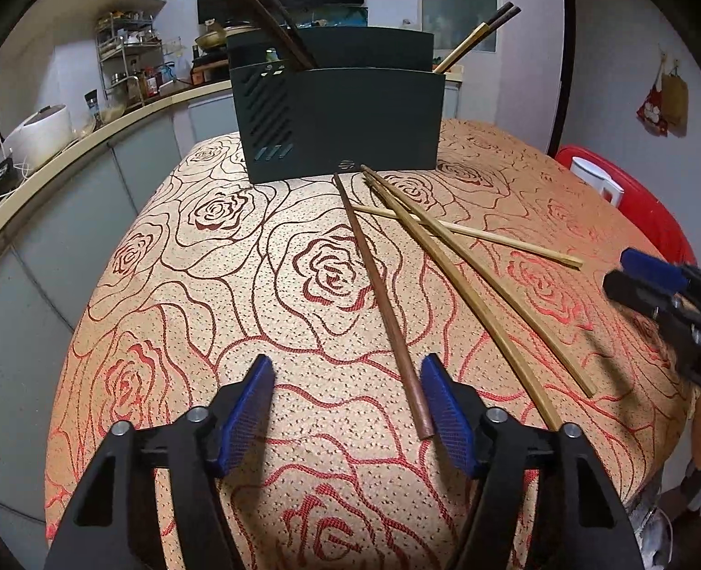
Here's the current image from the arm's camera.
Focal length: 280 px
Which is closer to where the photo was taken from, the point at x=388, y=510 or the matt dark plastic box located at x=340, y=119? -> the point at x=388, y=510
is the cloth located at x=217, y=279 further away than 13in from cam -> nope
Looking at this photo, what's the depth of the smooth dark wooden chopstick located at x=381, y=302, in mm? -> 152mm
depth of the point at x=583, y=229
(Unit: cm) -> 22.1cm
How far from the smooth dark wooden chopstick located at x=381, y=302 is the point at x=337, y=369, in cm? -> 4.5cm
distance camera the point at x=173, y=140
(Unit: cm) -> 86.5cm
